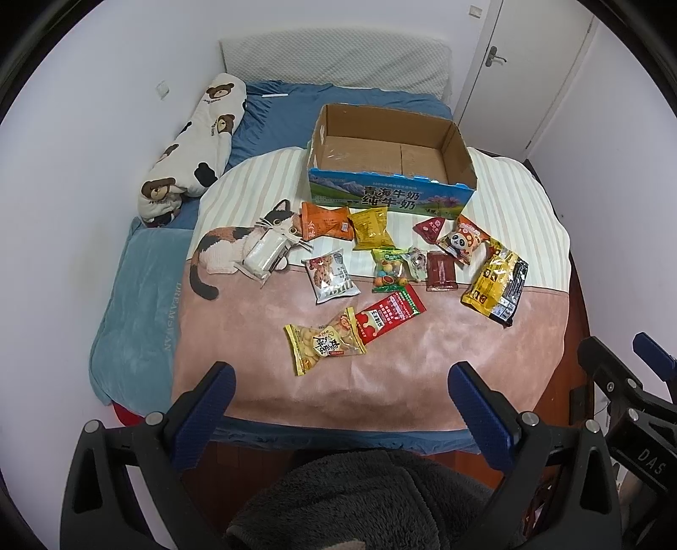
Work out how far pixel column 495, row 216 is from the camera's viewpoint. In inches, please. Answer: Looks like 21.2 in.
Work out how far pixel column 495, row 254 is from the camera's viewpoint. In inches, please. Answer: Looks like 18.2 in.
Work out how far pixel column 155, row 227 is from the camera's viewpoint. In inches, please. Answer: Looks like 34.3 in.
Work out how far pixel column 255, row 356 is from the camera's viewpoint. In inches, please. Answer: Looks like 17.7 in.
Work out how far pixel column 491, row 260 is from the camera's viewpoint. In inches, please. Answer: Looks like 17.8 in.
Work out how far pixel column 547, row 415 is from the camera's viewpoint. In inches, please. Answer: Looks like 45.8 in.
